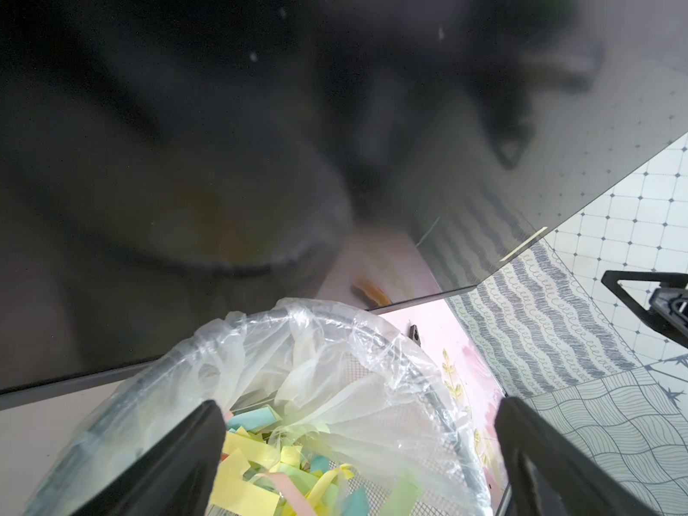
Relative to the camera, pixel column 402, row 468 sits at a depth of twenty-two centimetres.
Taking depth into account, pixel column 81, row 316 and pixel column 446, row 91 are eighteen centimetres apart.
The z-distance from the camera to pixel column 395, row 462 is twenty-two centimetres.
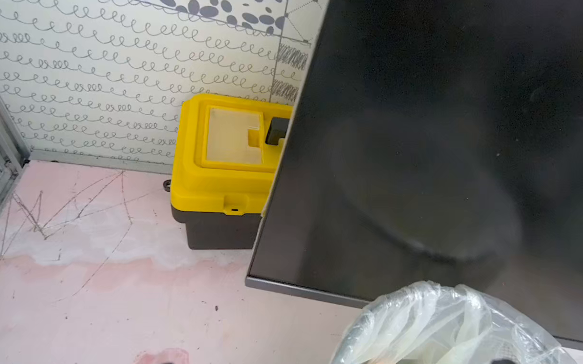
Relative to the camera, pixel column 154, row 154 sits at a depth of sixty-three centimetres.
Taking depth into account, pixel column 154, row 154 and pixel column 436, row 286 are fifty-four centimetres apart.
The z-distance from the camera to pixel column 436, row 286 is twenty-six centimetres.
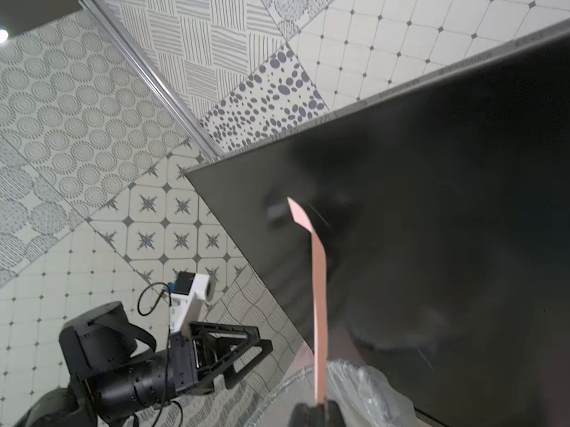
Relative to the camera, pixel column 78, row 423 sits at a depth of thirty-nine centimetres.
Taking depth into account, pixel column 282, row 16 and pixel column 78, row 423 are sixty centimetres apart.
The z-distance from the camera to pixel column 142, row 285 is eighty-three centimetres.
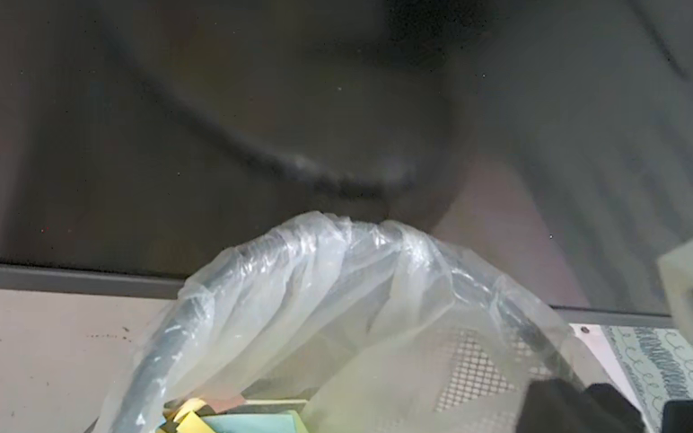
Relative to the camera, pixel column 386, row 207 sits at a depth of twenty-eight centimetres.
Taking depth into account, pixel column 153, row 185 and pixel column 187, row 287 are five centimetres apart.
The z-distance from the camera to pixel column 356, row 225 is twenty-five centimetres.
